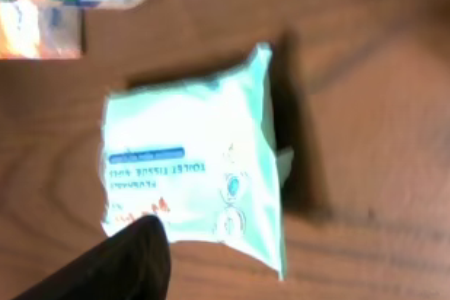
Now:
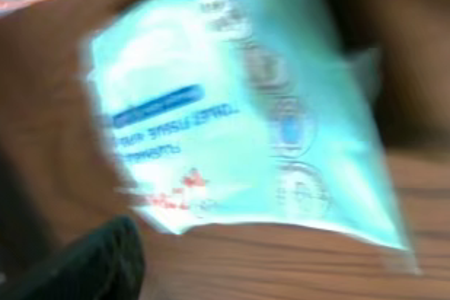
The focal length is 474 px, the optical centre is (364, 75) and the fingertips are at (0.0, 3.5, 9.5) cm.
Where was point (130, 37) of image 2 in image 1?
[146, 107]
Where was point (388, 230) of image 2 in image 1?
[274, 259]
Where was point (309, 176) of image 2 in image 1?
[237, 216]
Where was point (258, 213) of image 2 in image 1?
[199, 234]
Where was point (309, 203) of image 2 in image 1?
[233, 232]
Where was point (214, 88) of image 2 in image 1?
[194, 152]
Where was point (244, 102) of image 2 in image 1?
[211, 165]
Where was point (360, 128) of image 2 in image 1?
[272, 194]
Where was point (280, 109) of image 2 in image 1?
[230, 174]
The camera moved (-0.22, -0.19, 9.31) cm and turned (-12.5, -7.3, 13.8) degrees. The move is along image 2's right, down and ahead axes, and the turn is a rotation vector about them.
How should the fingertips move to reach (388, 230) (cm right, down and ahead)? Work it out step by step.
Same point in image 1: (274, 259)
Lens distortion: small
Without the rotation = (274, 259) rotated by (12.5, 7.3, -13.8) degrees = (370, 155)
Disparity in y = 155 - 230 = -75 px
Pixels from centre = 155 - 75 = 80 px
Depth = (focal length * move down - pixels from centre * move ahead) / disparity = (474 * (-0.19) - 80 * 9.31) / (-75) = (-90.06 - 744.8) / (-75) = -834.86 / (-75) = 11.1 cm
Right of the camera = (x - centre x) * depth / focal length = (388 - 364) * 11.1 / 474 = 0.6 cm
Down from the camera = (y - centre y) * depth / focal length = (230 - 75) * 11.1 / 474 = 3.6 cm
Offset = (right, down, depth) - fingertips = (0.6, 3.6, 11.1) - (0.0, 3.5, 9.5) = (0.6, 0.1, 1.6) cm
Between the fingers? maybe
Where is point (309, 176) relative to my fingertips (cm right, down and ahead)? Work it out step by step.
Same point in image 1: (237, 216)
Lens distortion: small
Without the rotation = (237, 216) rotated by (12.5, 7.3, -13.8) degrees = (326, 125)
Disparity in y = 125 - 176 = -51 px
Pixels from centre = 125 - 75 = 50 px
Depth = (focal length * move down - pixels from centre * move ahead) / disparity = (474 * (-0.19) - 50 * 9.31) / (-51) = (-90.06 - 465.5) / (-51) = -555.56 / (-51) = 10.9 cm
Right of the camera = (x - centre x) * depth / focal length = (309 - 364) * 10.9 / 474 = -1.3 cm
Down from the camera = (y - centre y) * depth / focal length = (176 - 75) * 10.9 / 474 = 2.3 cm
Offset = (right, down, depth) - fingertips = (-1.3, 2.3, 10.9) - (0.0, 3.5, 9.5) = (-1.3, -1.2, 1.4) cm
Between the fingers? no
